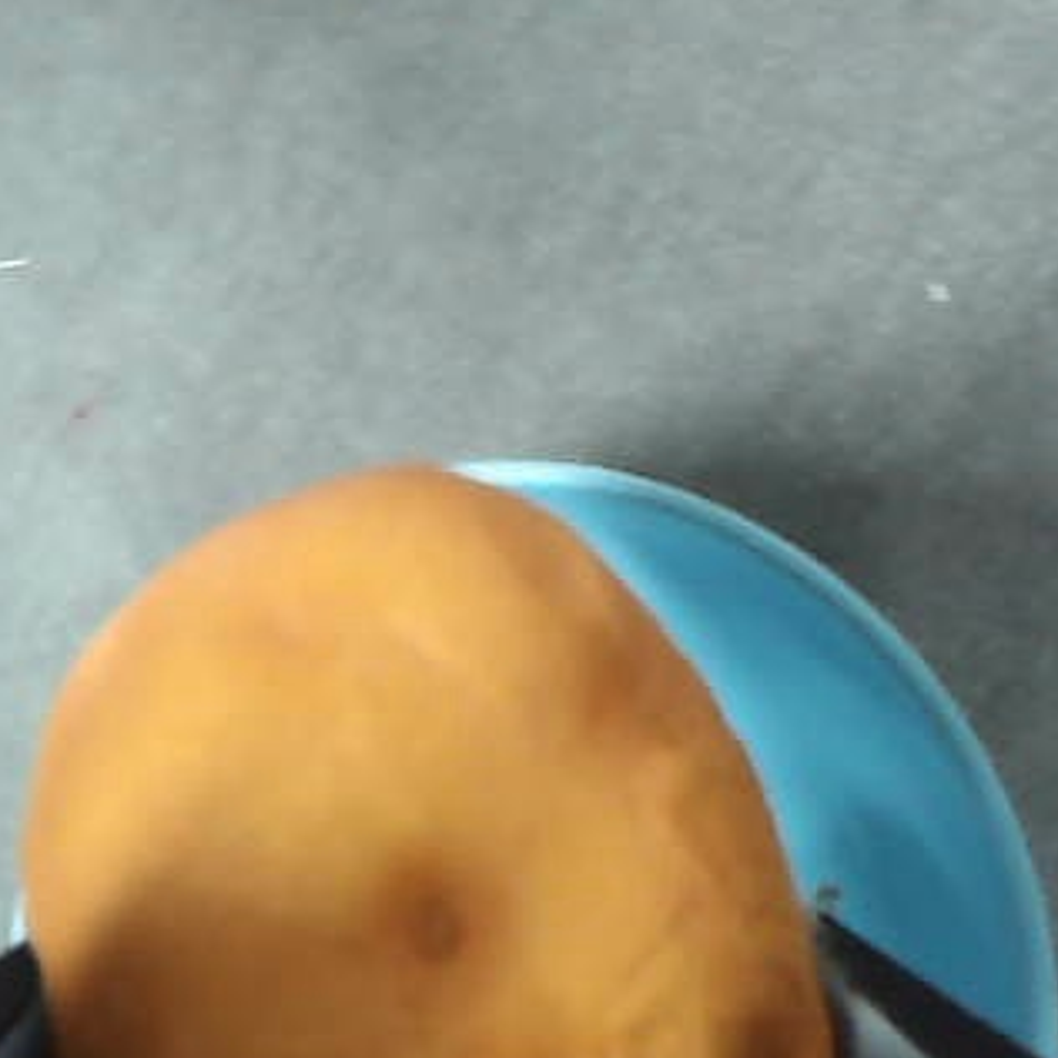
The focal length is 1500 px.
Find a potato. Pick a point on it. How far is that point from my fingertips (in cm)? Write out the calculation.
Where the fingertips would meet: at (467, 945), depth ≈ 13.4 cm
Potato: at (436, 979), depth ≈ 9.4 cm
Forward = object depth - fingertip depth = 9.4 - 13.4 = -4.0 cm
Right of the fingertips ≈ -0.2 cm
Down from the fingertips ≈ -0.6 cm
Distance = √(forward² + right² + down²) = √((-4.0)² + (-0.2)² + (-0.6)²) = 4.0 cm
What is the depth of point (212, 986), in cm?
9.7
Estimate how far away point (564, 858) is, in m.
0.097
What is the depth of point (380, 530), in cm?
10.9
